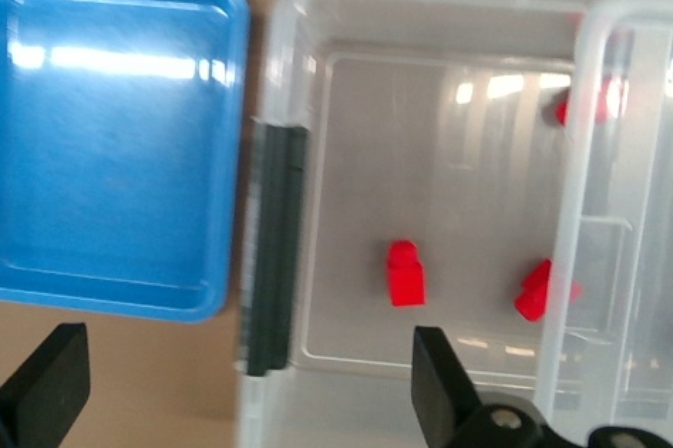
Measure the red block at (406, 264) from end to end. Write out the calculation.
True size ≈ 5.9 cm
Edge pixels: (406, 241), (406, 305)
Apparent size = 305 - 241 = 64 px
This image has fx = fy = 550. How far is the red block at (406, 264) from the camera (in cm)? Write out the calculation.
Distance = focal length · true size / apparent size = 550 · 5.9 / 64 = 50.7 cm
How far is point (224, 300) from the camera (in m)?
0.561
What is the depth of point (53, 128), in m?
0.554
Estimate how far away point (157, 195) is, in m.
0.556
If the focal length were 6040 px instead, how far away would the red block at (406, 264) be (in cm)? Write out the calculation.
Distance = focal length · true size / apparent size = 6040 · 5.9 / 64 = 556.8 cm
